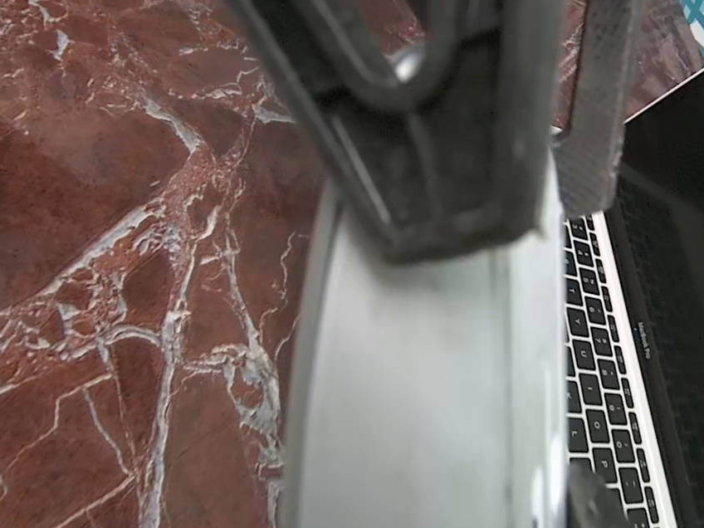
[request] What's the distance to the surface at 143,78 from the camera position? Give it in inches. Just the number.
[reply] 10.9
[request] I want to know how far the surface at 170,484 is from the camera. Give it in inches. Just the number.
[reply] 8.9
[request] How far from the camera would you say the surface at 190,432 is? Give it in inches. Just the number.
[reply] 9.3
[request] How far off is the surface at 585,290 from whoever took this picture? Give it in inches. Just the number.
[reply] 13.8
